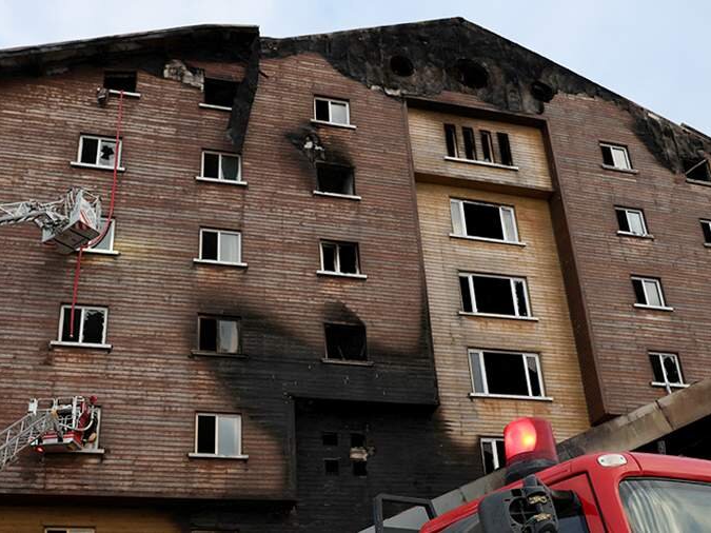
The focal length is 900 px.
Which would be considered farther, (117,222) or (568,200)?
(568,200)

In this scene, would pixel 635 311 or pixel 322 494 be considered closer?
pixel 322 494

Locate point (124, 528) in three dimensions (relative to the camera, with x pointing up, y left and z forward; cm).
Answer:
(-638, 562, 2221)

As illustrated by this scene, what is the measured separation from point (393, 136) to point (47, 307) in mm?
12757

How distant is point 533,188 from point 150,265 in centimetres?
1401

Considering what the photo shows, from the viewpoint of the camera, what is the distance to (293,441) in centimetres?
2393

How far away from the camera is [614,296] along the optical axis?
97.5ft

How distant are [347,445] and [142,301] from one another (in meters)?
6.83

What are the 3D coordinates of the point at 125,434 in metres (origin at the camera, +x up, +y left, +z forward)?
(-4.19, 5.72, 22.74)

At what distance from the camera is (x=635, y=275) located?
100ft

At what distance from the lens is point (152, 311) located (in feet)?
81.0

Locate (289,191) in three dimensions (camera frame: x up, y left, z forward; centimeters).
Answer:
(234, 206, 2805)

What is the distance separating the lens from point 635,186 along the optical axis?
108 feet

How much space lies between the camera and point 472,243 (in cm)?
3009

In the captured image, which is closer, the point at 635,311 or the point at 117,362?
the point at 117,362

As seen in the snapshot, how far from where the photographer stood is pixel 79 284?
24530 millimetres

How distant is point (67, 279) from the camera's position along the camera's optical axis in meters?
24.5

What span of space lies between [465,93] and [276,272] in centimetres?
1128

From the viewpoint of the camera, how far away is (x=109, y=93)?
28.2 m

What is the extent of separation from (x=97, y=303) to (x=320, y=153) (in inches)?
347

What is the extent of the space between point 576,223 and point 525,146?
3.87 metres
